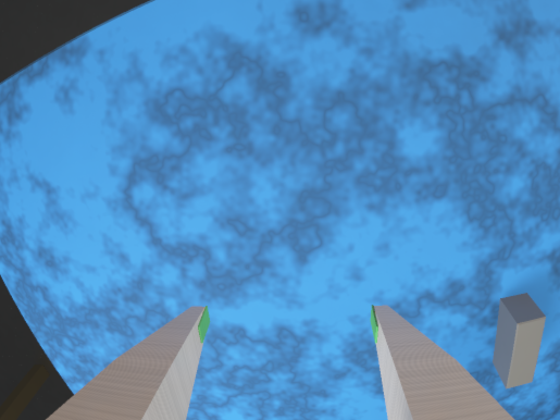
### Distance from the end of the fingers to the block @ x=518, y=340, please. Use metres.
0.167 m

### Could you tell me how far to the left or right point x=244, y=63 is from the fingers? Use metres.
left: 0.027 m

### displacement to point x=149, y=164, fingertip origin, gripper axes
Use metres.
left: 0.089 m; up: 0.037 m; forward: 0.094 m

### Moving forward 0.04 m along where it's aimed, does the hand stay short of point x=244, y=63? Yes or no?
yes

